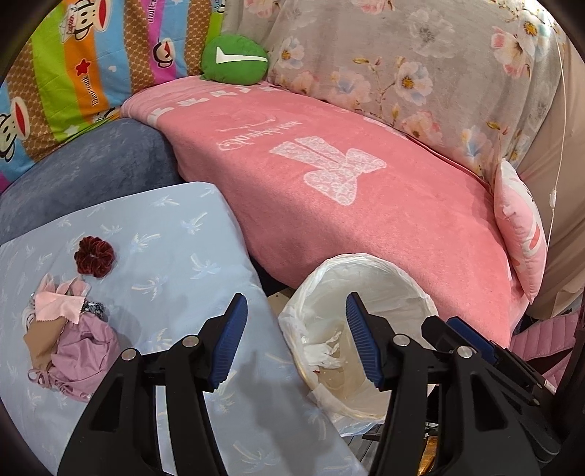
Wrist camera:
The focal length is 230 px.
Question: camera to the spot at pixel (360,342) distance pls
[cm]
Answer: Roughly 9.2 centimetres.

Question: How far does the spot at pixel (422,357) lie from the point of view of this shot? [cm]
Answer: Roughly 6.5 centimetres.

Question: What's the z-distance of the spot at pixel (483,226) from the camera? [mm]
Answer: Roughly 467 millimetres.

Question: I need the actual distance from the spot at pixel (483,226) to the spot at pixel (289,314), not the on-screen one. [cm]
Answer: Roughly 57.9 centimetres.

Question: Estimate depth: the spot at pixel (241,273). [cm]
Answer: Roughly 30.6 centimetres.

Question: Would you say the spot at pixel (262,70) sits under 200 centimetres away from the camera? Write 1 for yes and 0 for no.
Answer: 1

